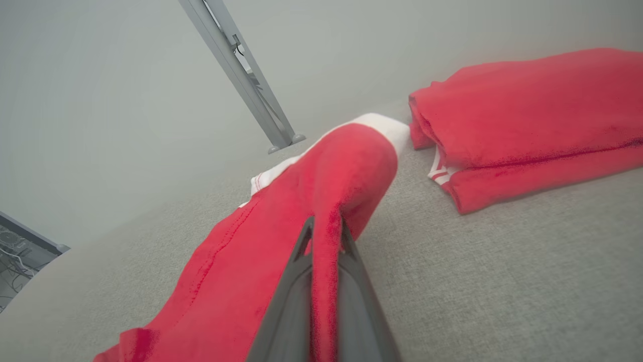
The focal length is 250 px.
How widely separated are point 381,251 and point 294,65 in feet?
1.763

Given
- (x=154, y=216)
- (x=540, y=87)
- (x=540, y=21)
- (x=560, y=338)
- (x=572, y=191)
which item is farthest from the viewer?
(x=540, y=21)

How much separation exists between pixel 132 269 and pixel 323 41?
1.802 feet

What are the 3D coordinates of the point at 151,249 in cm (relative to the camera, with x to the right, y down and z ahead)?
(-21.3, 5.9, 31.0)

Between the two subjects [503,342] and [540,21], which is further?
[540,21]

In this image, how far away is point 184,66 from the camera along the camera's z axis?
0.553m

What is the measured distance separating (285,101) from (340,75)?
5.90 inches

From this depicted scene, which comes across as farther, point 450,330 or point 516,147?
point 516,147

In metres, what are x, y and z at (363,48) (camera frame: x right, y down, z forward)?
(0.097, -0.347, 0.546)

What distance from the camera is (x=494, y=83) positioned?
0.211m

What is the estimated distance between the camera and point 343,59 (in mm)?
560

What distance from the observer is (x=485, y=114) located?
0.626 feet

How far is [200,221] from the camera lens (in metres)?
0.307

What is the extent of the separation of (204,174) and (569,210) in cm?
78.9

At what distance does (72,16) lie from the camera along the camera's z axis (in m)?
0.474

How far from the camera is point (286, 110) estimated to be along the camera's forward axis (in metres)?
0.640

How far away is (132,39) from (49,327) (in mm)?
558

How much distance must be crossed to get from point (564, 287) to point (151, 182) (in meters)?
0.916

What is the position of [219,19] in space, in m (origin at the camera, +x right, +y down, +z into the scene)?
(-0.210, -0.383, 0.504)

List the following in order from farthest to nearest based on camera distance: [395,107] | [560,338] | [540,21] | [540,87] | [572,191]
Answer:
[540,21] → [395,107] → [540,87] → [572,191] → [560,338]

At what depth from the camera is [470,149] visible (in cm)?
17.2

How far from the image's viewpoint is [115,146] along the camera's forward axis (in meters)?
0.672

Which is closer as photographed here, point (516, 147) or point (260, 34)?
point (516, 147)
